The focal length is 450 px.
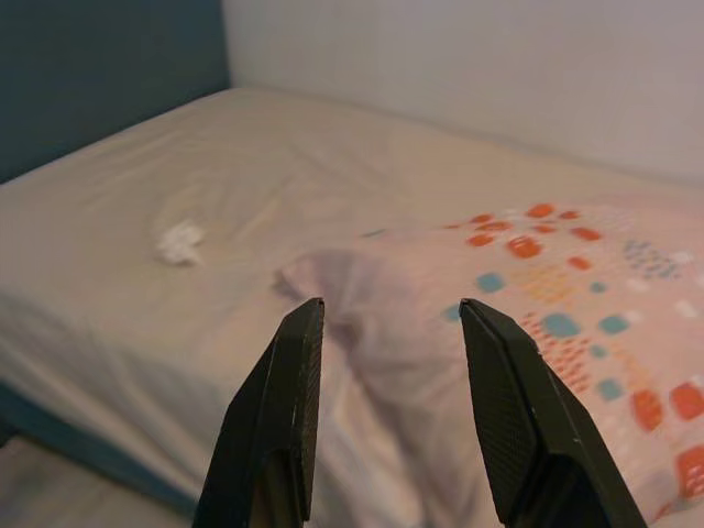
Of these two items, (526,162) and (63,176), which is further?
(526,162)

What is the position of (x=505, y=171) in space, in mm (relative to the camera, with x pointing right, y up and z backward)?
(312, 177, -914)

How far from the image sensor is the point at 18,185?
741mm

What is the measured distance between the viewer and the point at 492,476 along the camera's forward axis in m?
0.090

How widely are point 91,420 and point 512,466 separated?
2.084 feet

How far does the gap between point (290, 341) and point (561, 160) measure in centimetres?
104.2

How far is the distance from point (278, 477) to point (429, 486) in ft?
1.095

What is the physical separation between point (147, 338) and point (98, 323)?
0.217 feet

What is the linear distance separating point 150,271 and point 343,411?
0.325m

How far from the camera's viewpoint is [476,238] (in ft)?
1.593

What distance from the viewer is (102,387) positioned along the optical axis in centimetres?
53.2

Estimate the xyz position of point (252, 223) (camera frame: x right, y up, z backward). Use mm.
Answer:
(-157, 53, -708)

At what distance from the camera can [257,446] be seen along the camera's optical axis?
0.069 meters

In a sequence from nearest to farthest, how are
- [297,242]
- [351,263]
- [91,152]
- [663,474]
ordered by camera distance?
[663,474]
[351,263]
[297,242]
[91,152]

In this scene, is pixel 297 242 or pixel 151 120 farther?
pixel 151 120

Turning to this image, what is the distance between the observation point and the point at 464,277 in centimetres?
42.9

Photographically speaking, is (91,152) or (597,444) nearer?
(597,444)

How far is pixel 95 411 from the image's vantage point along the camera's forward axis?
0.565 meters

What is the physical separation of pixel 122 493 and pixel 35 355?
39.3cm

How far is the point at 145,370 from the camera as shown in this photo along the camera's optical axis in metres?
0.489

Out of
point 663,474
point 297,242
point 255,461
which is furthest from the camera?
point 297,242

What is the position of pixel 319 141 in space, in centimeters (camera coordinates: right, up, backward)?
(-7.0, 24.8, -95.9)

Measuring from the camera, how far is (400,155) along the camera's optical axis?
935 millimetres
